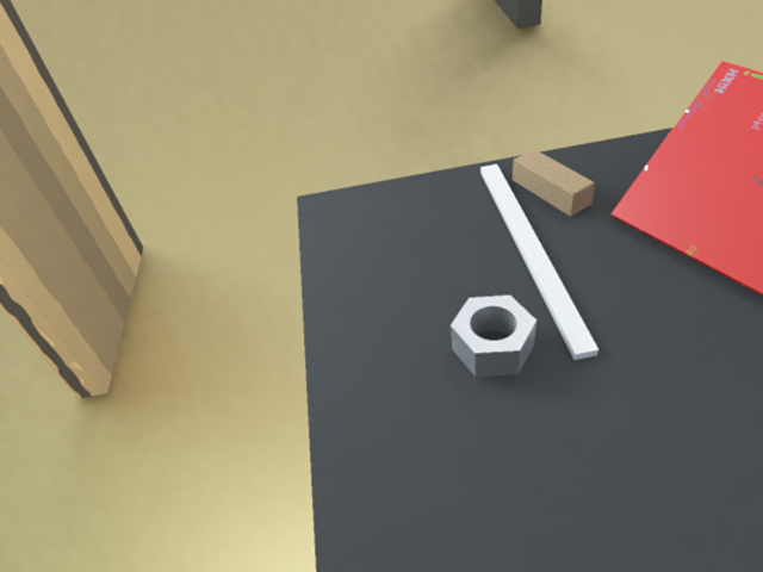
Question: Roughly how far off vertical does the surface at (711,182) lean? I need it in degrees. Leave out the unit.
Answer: 51

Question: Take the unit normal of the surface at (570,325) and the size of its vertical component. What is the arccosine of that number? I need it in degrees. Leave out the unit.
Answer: 1

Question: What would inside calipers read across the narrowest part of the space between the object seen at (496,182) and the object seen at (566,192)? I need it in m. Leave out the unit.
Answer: 0.007

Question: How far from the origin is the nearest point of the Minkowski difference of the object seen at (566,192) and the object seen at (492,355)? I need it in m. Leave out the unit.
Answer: 0.102

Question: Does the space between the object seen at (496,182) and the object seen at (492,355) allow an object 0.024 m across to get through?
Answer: No.

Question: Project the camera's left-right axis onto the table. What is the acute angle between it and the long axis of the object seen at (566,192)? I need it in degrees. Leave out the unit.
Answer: 57

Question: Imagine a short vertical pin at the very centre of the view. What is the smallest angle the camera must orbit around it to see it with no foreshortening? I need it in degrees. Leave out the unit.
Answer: 44

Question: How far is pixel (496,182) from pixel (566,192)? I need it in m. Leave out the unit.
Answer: 0.056

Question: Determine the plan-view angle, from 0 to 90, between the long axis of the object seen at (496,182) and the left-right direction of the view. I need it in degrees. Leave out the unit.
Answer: 81

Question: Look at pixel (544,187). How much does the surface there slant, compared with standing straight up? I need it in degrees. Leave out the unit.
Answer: 0

